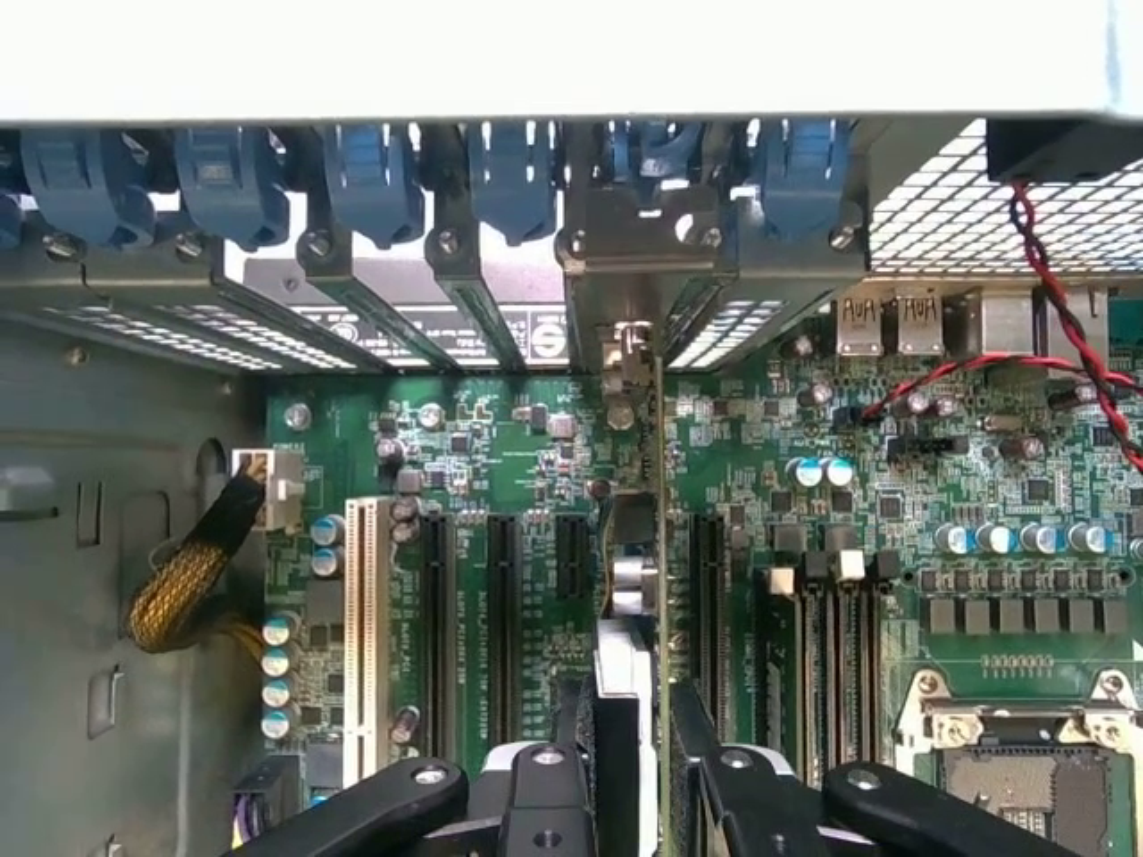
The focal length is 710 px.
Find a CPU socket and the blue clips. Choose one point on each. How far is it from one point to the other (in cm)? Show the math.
CPU socket: pixel (1029, 777), depth ~ 21.0 cm
Blue clips: pixel (515, 181), depth ~ 9.7 cm
Offset in the image plane ~ 20.1 cm
Depth offset = 21.0 - 9.7 = 11.3 cm
Total distance = sqrt(offset in the image plane**2 + depth offset**2) = sqrt(20.1**2 + 11.3**2) = 23.1 cm
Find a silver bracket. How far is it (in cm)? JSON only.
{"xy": [617, 270], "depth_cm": 11.0}
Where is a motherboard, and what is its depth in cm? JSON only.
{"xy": [481, 449], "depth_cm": 21.8}
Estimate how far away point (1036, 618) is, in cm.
20.9
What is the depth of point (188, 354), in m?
0.172
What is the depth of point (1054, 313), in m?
0.188
